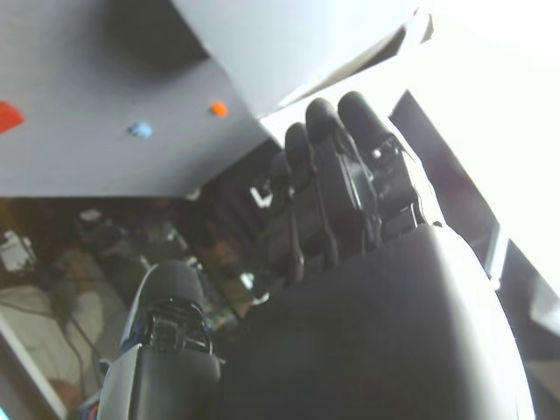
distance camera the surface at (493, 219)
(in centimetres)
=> 53 centimetres
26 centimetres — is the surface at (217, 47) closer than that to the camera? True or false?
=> true
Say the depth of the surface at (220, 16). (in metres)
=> 0.20 metres
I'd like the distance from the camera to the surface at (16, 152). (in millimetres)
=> 320 millimetres
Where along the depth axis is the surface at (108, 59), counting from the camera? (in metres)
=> 0.29 metres
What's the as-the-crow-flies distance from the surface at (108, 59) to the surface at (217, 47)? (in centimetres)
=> 17 centimetres
